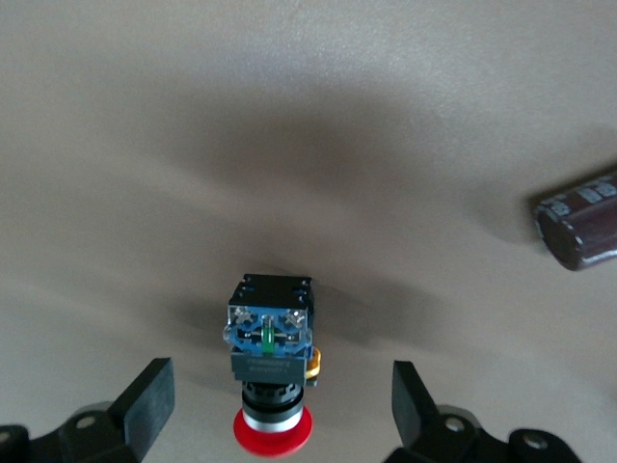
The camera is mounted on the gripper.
What's the distance between the red button at <271, 361> and the point at <18, 409>? I need it in m. Reply in plain English. -> About 0.17 m.
What's the distance between the point at <389, 211> and the point at <289, 116>? I need it in m. Reply in plain English. -> About 0.06 m.
What's the distance between the point at <551, 167> and the point at <361, 19>? I need it in m. Reply in plain English. -> About 0.10 m.
What's the distance between the point at <72, 373> and the point at <37, 449>? I need it in m. Reply in plain English. -> About 0.12 m.
Depth estimate for the point at <361, 19>, please. I need it in m. Reply in plain English. -> It's roughly 0.14 m from the lens.
Distance of the red button at <271, 361> from the lens? I need it in m. Reply in plain English. -> It's roughly 0.15 m from the lens.
Give me the range from the camera to the point at <389, 211>. I need it in m. Reply in plain English. -> It's about 0.16 m away.
Figure out whether the point at <18, 409> or the point at <37, 449> is nearer the camera. Reply in plain English. -> It looks like the point at <37, 449> is nearer.
